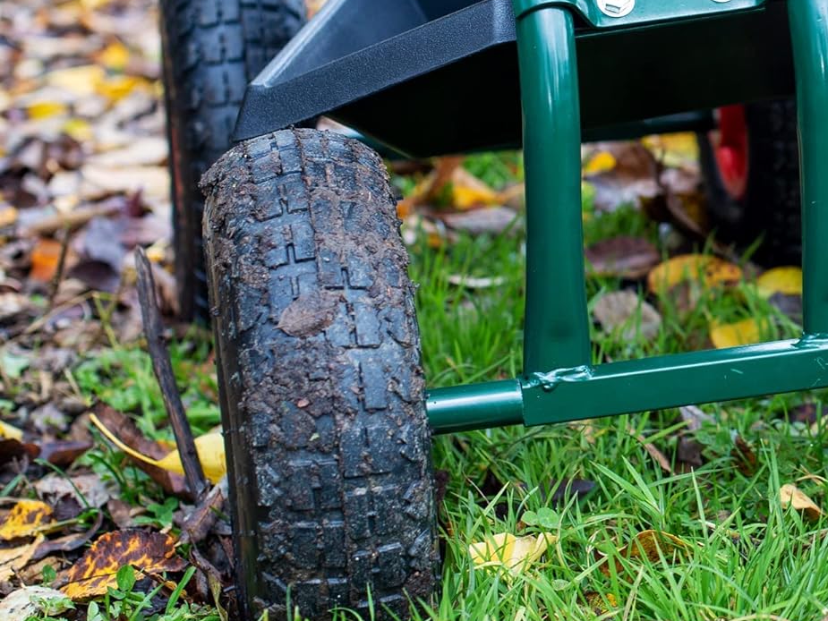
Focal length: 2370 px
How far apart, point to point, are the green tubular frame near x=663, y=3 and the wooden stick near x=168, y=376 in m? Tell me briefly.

Roughly 0.39 m in a straight line.

